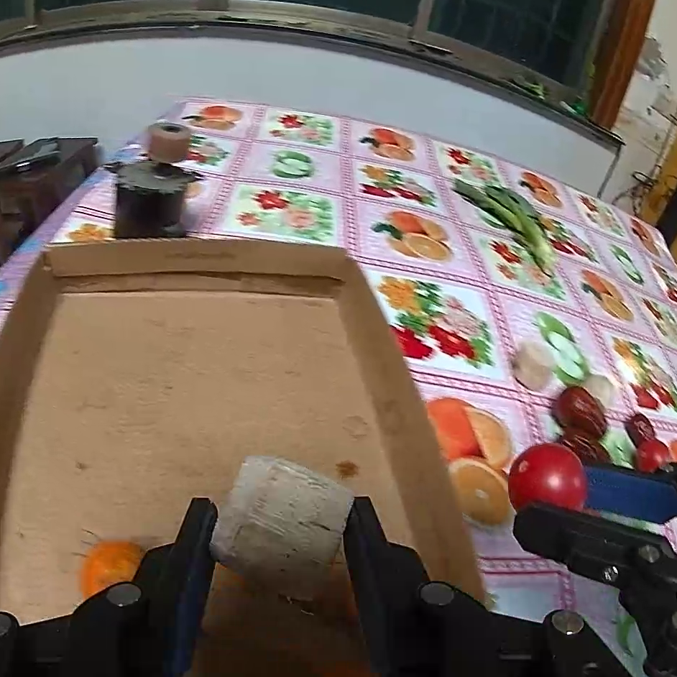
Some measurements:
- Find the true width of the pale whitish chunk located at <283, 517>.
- 2.8 cm
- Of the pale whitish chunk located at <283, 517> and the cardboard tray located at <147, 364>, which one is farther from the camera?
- the cardboard tray
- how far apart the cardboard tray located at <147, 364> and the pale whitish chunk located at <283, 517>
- 16.4 cm
